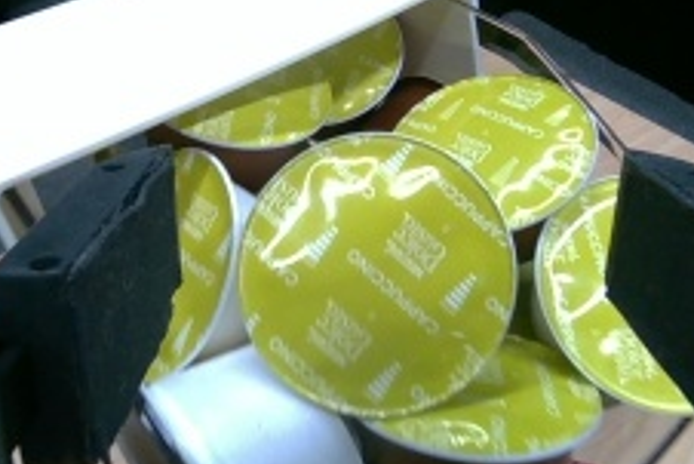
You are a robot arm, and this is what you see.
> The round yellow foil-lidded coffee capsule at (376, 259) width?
About 5.2 centimeters.
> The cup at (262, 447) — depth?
About 11.8 centimeters.
